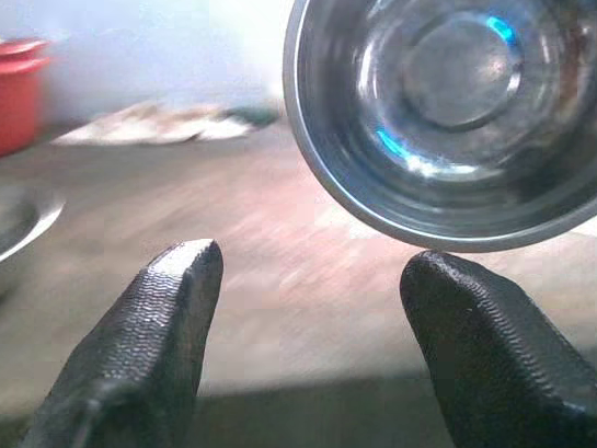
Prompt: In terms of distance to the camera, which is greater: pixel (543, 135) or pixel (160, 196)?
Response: Pixel (160, 196)

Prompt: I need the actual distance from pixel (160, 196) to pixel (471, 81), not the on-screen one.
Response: 21.9 centimetres

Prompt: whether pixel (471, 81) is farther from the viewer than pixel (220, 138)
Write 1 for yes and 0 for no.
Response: 0

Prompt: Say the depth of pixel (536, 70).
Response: 19.4 centimetres

